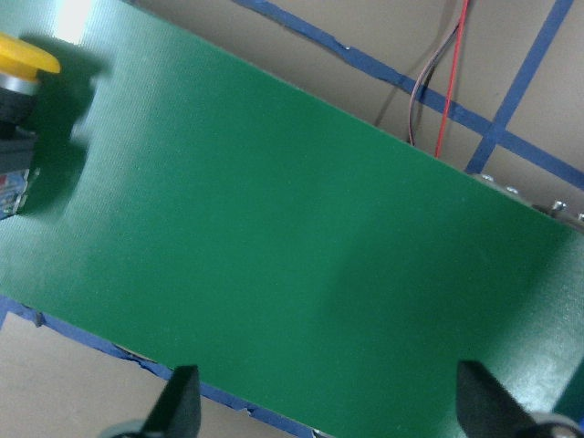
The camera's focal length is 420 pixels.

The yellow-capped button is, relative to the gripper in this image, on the left.
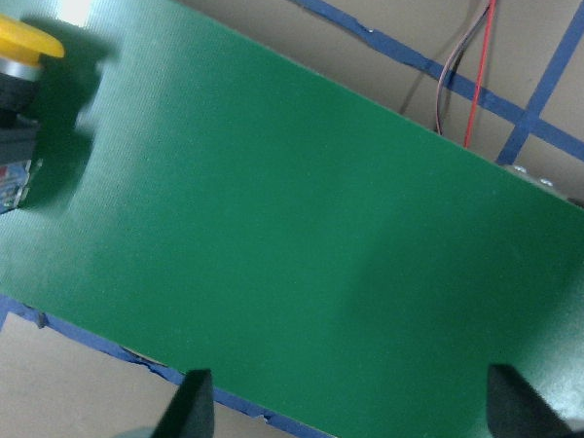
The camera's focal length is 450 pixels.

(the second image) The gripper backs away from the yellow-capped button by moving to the right.
